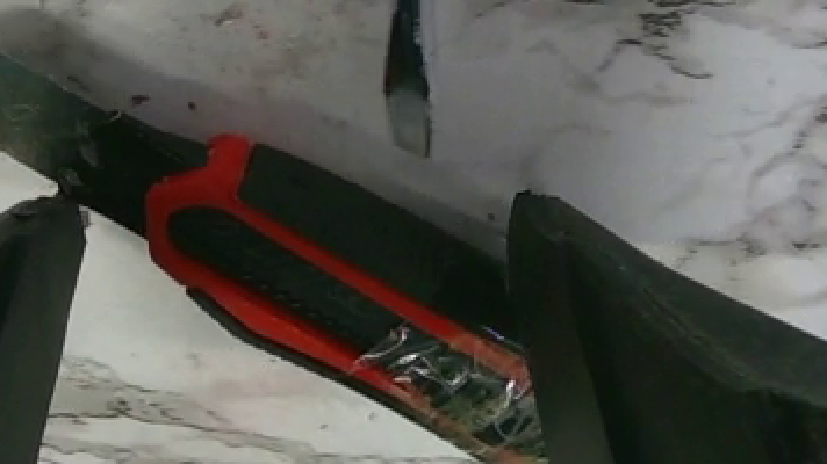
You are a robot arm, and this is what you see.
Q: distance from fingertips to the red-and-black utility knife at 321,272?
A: Around 1.3 centimetres
